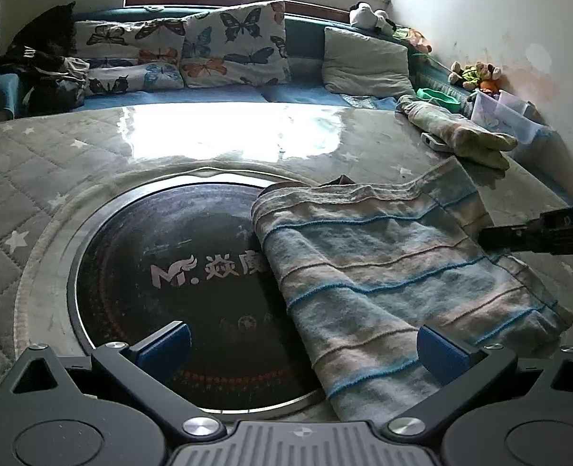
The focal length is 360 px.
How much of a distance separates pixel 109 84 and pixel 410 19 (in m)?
2.209

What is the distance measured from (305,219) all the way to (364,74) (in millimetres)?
1905

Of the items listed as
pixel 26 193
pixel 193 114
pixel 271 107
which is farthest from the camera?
pixel 271 107

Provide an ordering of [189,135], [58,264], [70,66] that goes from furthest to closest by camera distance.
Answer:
[70,66] → [189,135] → [58,264]

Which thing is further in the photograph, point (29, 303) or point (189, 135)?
point (189, 135)

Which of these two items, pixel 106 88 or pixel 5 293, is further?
pixel 106 88

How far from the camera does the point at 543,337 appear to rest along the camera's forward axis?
0.202 meters

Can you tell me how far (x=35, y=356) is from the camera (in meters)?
0.076

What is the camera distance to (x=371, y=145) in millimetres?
470

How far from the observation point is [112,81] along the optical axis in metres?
1.308

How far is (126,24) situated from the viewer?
1.368m

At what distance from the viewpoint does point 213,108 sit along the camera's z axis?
1.592 feet

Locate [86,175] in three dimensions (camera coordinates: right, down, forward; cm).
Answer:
(-20.1, -5.9, 31.1)

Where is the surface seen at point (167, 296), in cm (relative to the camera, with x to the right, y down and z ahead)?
(-8.1, 4.3, 22.9)

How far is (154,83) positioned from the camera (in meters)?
1.400

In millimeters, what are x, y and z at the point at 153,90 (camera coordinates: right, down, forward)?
(-596, -634, 1401)

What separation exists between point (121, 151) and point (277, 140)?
0.617 feet

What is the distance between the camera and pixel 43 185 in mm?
285

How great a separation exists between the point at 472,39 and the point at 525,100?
58.6cm

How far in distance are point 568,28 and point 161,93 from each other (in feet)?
6.831

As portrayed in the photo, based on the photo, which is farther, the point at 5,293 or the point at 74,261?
the point at 74,261

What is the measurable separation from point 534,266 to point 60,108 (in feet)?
4.899

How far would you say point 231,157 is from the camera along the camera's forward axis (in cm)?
37.6
